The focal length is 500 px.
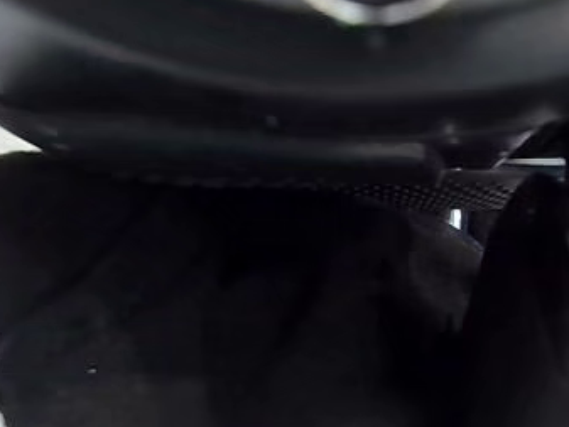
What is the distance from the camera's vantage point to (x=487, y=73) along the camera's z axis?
0.168 feet

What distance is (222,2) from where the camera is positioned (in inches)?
2.05

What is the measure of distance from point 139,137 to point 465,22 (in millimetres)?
40

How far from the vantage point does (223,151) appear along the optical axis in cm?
6.9

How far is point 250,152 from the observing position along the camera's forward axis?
0.223 ft

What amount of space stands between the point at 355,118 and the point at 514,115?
0.017 metres

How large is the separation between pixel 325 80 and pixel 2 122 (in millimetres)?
38

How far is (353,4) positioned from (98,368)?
0.057 meters

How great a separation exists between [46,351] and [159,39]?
4.4 centimetres

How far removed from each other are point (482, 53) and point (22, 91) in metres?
0.048

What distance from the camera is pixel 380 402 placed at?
0.074 metres

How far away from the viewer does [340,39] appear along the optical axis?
0.052m

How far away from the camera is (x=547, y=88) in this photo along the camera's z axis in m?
0.051

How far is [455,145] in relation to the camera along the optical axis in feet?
0.201

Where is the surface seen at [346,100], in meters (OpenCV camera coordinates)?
(0.007, -0.012, 0.056)

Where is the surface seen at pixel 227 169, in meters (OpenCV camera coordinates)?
(-0.007, -0.006, 0.073)

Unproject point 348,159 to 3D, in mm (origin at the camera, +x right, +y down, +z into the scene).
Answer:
(8, -7, 67)

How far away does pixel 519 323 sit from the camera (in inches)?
2.43
